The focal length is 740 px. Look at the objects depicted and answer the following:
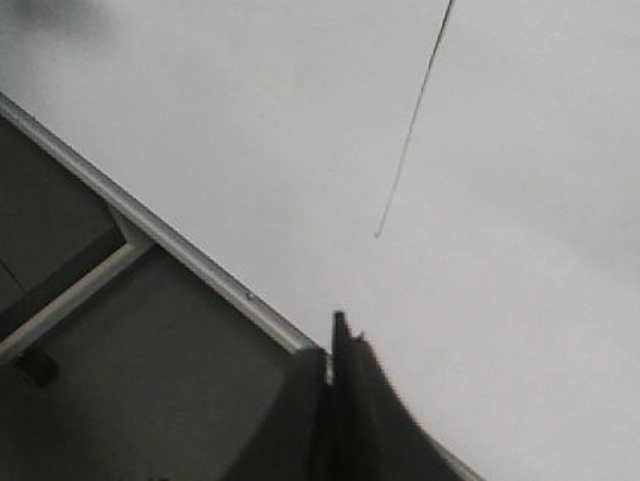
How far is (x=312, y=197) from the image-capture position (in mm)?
435

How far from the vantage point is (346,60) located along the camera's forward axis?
1.297 feet

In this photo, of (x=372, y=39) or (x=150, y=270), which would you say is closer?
(x=372, y=39)

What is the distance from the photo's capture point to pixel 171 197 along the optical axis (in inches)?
20.39

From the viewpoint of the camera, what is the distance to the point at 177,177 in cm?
50.9

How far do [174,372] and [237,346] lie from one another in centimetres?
11.3

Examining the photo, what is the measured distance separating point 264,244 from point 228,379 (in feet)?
2.702

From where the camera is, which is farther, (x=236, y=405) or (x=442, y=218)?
(x=236, y=405)

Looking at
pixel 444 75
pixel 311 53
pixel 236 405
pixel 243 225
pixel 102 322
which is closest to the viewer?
pixel 444 75

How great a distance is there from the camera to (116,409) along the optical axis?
1.242 metres

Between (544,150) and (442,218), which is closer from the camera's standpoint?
(544,150)

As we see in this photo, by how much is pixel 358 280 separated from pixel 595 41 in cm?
18.5

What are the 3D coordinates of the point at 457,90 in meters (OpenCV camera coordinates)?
(0.067, -0.073, 0.357)

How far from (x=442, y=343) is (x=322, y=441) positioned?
0.321 meters

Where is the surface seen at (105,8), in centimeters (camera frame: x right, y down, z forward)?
(-15.1, -16.4, 51.5)

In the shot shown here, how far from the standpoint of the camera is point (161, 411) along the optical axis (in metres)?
1.232

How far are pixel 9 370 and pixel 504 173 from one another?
1.135m

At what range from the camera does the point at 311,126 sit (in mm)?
423

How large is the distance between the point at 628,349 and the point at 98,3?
410 millimetres

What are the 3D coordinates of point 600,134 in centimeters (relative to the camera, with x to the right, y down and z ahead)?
(12.1, -4.6, 31.8)

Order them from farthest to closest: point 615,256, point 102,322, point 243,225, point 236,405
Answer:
point 102,322 → point 236,405 → point 243,225 → point 615,256

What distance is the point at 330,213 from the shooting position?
429 millimetres

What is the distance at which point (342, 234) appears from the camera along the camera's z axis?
42.6 centimetres
